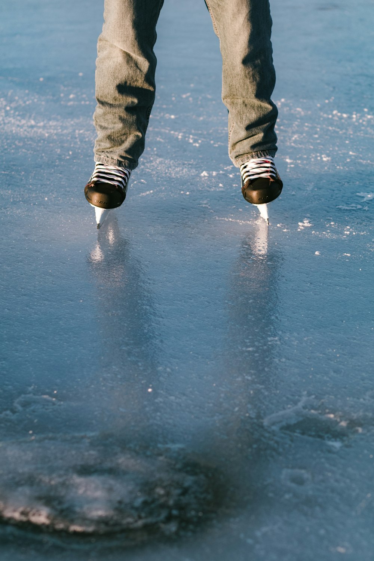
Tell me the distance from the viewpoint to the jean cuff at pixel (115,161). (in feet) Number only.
7.7

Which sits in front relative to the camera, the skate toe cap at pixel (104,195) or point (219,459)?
point (219,459)

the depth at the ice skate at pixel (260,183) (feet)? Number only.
7.6

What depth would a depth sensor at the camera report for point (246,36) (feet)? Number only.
7.6

